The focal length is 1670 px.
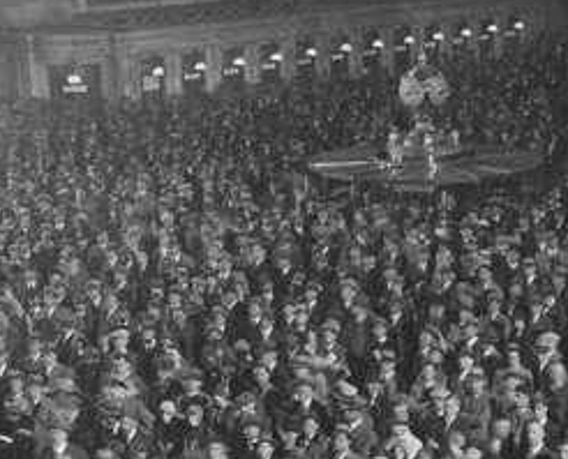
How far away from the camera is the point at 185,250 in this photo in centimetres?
1987

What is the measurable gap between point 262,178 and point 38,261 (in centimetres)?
536

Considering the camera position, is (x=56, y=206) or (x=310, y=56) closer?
(x=56, y=206)

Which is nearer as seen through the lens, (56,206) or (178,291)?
(178,291)

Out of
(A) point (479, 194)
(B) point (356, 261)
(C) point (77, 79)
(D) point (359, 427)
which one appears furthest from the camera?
(C) point (77, 79)

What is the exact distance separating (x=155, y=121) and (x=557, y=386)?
14.2 meters

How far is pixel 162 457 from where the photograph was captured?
41.5ft

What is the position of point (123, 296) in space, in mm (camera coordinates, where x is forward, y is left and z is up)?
(17084, 1618, -680)

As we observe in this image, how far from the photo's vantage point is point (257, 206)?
21.1 m

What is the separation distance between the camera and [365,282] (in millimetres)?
18164

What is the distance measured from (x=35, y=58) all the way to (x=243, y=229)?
14.3m

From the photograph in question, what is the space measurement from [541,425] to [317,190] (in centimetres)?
1165

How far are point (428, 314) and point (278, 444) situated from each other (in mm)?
3873

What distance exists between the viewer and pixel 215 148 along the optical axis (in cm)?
2469

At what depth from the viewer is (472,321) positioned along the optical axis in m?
14.9

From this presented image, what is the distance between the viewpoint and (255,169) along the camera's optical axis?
2357cm

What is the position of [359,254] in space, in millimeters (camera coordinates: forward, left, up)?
(18415, -826, -280)

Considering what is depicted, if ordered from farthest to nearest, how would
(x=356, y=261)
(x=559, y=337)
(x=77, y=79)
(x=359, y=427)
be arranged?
(x=77, y=79) → (x=356, y=261) → (x=559, y=337) → (x=359, y=427)

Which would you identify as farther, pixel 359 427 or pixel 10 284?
pixel 10 284

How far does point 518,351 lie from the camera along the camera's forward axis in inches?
563

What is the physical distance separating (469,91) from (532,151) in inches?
192

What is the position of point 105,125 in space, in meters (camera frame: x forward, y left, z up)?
(26.43, 2.78, 1.61)

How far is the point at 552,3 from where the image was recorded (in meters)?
44.2
